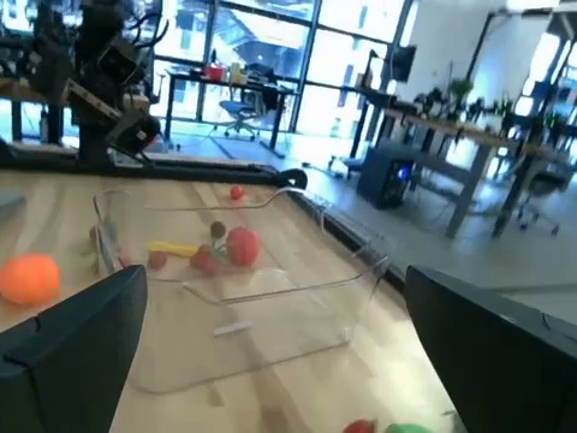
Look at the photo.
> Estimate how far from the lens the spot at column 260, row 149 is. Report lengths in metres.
4.21 metres
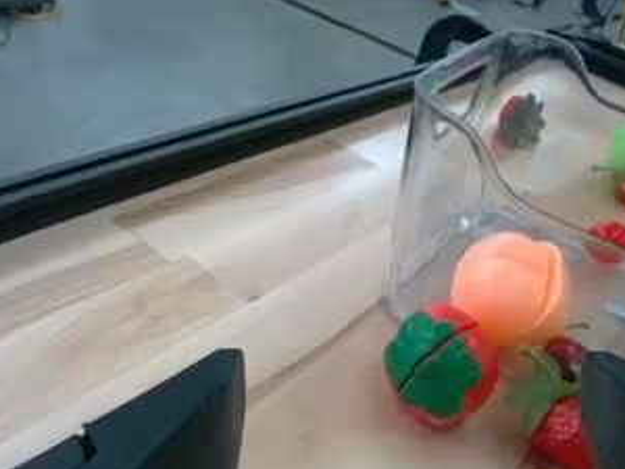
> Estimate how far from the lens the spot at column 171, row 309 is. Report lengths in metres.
0.33 metres
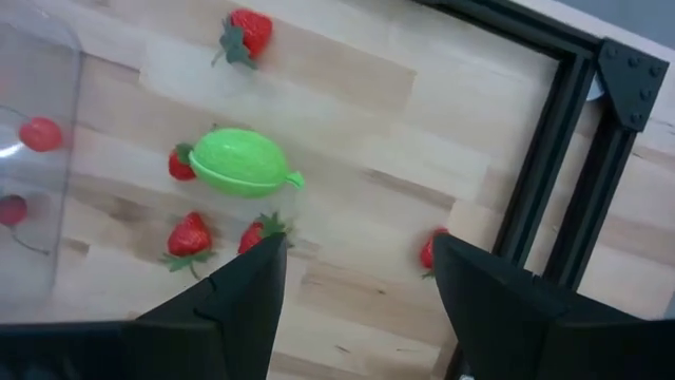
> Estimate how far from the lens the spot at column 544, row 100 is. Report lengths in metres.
0.30 metres
